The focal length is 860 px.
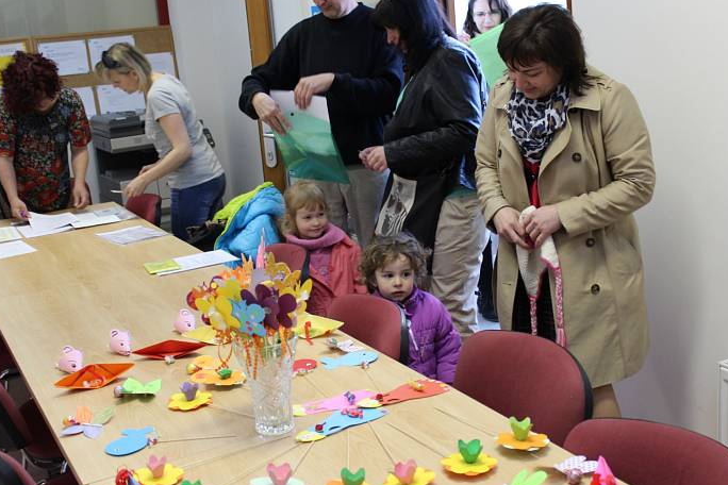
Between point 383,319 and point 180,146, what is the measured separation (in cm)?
191

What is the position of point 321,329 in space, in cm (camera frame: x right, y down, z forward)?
(-12, 24, 236)

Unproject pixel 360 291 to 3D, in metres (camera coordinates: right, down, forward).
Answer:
(-0.01, 0.19, 3.31)

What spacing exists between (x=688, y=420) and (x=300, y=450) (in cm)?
166

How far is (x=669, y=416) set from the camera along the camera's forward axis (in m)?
2.90

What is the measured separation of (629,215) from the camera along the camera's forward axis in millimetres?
2476

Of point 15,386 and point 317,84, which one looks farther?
point 15,386

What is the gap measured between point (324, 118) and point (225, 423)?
169 centimetres

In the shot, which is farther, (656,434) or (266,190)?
(266,190)

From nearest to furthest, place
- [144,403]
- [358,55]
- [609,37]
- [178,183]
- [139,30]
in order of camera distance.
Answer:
[144,403], [609,37], [358,55], [178,183], [139,30]

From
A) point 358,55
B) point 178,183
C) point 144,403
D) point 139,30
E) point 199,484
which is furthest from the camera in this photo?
point 139,30

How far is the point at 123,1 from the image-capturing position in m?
6.18

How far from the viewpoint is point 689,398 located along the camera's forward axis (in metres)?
2.81

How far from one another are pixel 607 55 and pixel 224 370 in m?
1.69

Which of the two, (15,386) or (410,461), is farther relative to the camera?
(15,386)

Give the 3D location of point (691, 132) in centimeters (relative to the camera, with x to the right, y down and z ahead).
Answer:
(101, -34, 265)

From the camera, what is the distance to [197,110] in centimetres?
643

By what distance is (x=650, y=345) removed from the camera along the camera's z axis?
2.93m

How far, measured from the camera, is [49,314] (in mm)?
2732

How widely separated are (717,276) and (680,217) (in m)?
0.22

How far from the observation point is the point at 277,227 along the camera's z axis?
377 centimetres

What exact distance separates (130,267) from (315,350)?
124cm

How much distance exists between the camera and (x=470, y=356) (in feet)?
7.08
